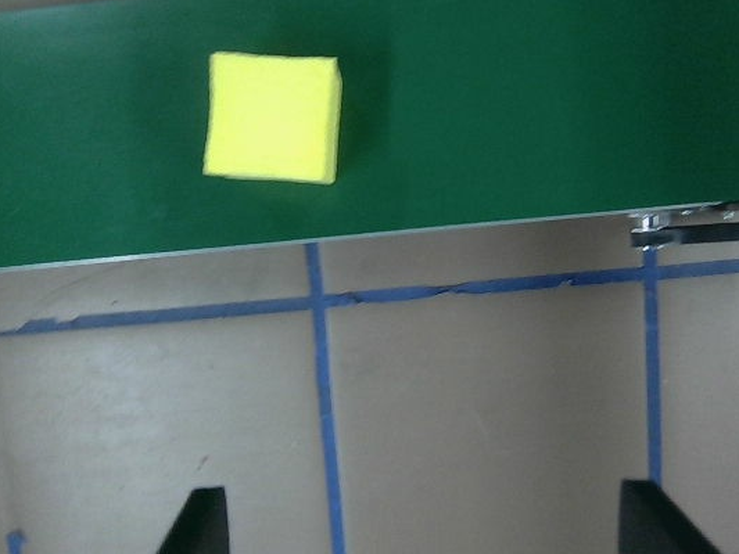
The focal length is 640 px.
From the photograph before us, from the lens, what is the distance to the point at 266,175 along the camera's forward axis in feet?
1.21

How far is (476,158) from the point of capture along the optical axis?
371mm

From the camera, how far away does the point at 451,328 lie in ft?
1.58

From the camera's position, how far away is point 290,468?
501mm

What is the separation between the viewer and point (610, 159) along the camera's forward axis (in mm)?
370

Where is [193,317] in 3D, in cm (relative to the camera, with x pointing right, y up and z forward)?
(-13.4, -3.1, 49.0)

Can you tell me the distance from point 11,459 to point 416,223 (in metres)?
0.38

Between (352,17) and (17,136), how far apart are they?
0.682 ft

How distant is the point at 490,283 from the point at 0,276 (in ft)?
1.22

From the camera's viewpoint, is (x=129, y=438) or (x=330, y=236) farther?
(x=129, y=438)

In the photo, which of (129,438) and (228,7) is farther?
(129,438)

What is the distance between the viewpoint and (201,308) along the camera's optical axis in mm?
489

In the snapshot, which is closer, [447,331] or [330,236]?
[330,236]

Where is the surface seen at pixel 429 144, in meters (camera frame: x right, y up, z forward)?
(0.035, 0.077, 0.370)

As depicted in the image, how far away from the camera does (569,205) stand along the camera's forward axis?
0.37 m

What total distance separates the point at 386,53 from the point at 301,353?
0.765 feet

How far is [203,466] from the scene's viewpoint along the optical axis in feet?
1.66

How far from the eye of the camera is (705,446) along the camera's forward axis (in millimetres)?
487

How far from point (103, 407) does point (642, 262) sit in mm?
426

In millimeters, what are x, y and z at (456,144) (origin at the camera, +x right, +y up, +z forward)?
(51, 77, 370)

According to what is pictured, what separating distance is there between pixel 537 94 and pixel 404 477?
0.980 feet
